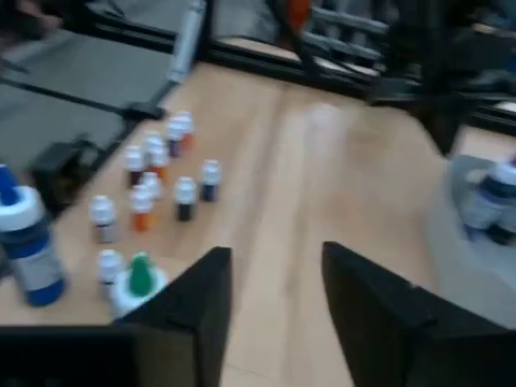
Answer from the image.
need to line up on the green-tipped bottle at pixel x=141, y=281, how much each way
Give it in m. Reply in plain English. Answer: Needs 0.062 m to the left and 0.045 m down to point at the green-tipped bottle at pixel x=141, y=281.
How far from the camera would you say the taller blue-tipped bottle at pixel x=12, y=210 is in m? Reply in plain English. Answer: About 0.206 m from the camera.
What's the forward offset of the purple-tipped bottle at pixel x=490, y=198 from the fingertips along the tool axis in m? Reply in plain English. Answer: Approx. 0.233 m.
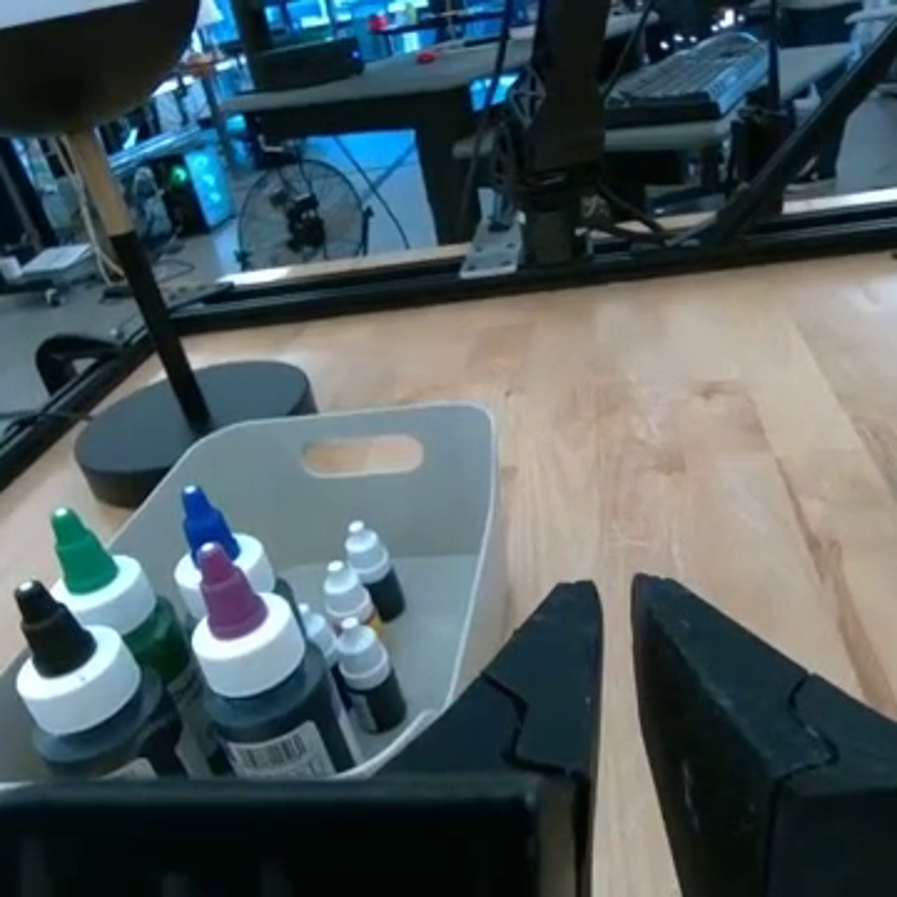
How far from the camera would you say the pale grey tray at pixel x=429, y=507 is in m? Reply in plain English. Answer: About 0.379 m from the camera.
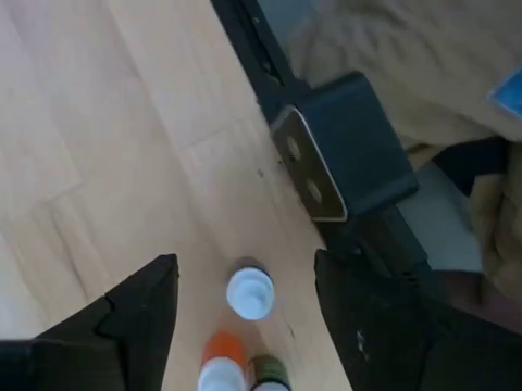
How far from the camera would you say the small bottle at pixel x=224, y=362 is in m? Reply in plain English. Answer: About 0.134 m from the camera.
